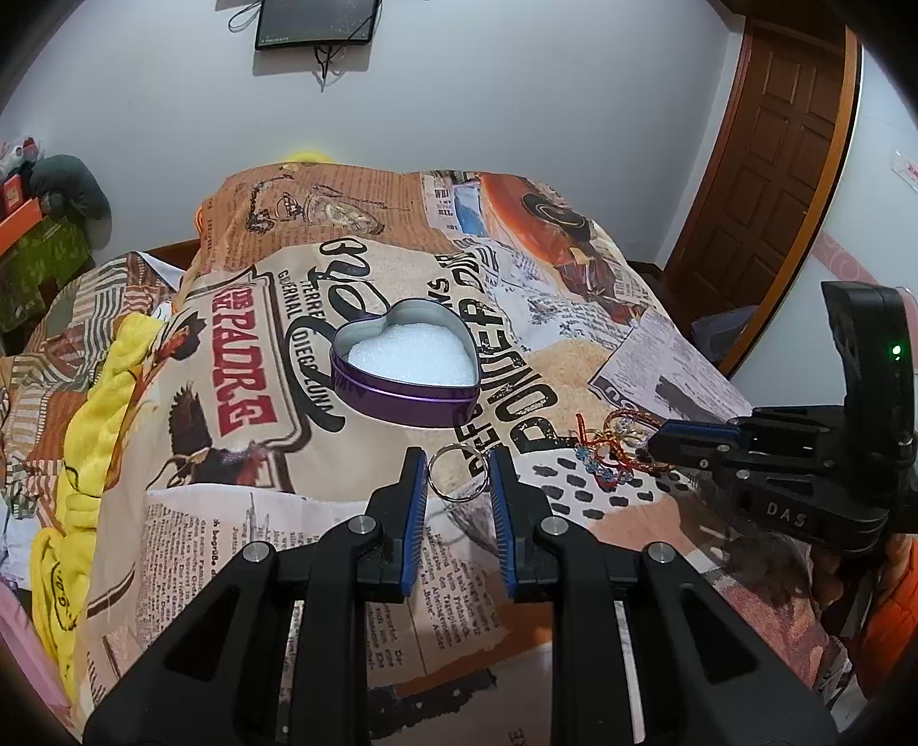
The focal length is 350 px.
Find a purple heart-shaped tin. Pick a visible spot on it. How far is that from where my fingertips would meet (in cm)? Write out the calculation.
Where the fingertips would meet: at (459, 461), depth ≈ 13.1 cm
Purple heart-shaped tin: at (400, 402), depth ≈ 20.8 cm
Ahead = object depth - fingertip depth = 20.8 - 13.1 = 7.7 cm
Right of the fingertips ≈ -3.5 cm
Down from the fingertips ≈ -1.5 cm
Straight-line distance = √(ahead² + right² + down²) = √(7.7² + (-3.5)² + (-1.5)²) = 8.6 cm
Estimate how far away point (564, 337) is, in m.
0.29
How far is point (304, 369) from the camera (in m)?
0.23
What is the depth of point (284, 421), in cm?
18.8
